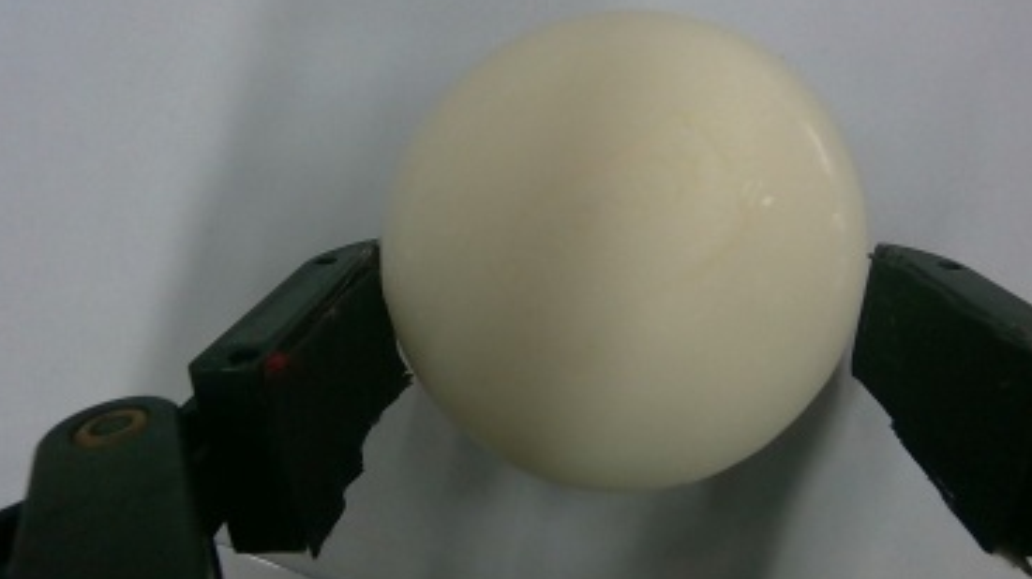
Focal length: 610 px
how wide would u say the soap bar at (625, 265) is
Measure in centimeters.
Answer: 6.4
What's the camera's distance to the soap bar at (625, 265) in centimeters?
Answer: 7.6
